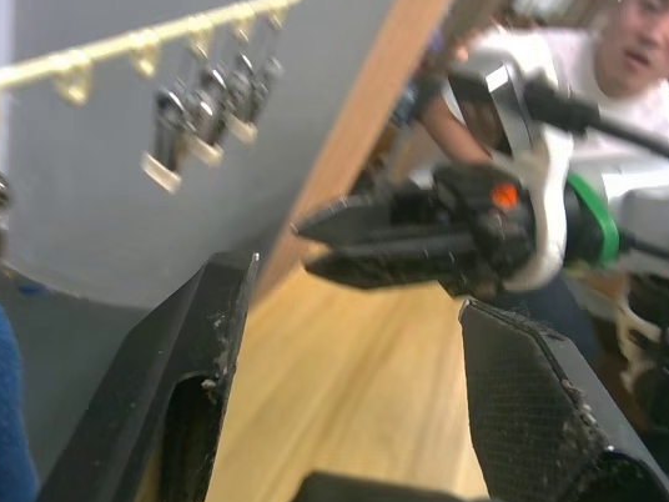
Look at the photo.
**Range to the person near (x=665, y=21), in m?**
0.742 metres.

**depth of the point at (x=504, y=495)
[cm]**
7.5 centimetres.

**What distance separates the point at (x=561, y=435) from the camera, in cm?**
6.7 centimetres.

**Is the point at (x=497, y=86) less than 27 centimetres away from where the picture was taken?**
Yes.

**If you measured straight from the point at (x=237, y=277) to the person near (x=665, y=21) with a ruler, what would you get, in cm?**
90.3 centimetres.

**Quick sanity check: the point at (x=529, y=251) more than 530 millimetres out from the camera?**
No.

